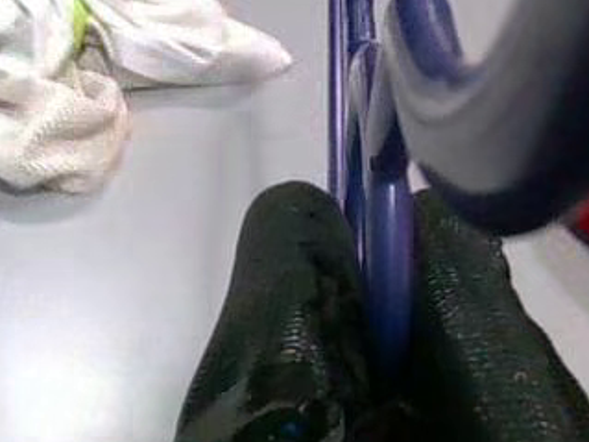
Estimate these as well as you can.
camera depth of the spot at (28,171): 28.1 centimetres
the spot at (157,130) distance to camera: 34.0 centimetres
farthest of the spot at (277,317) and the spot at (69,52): The spot at (69,52)
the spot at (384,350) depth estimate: 6.9 centimetres
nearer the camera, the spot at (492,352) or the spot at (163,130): The spot at (492,352)
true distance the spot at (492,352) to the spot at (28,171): 24.7 centimetres
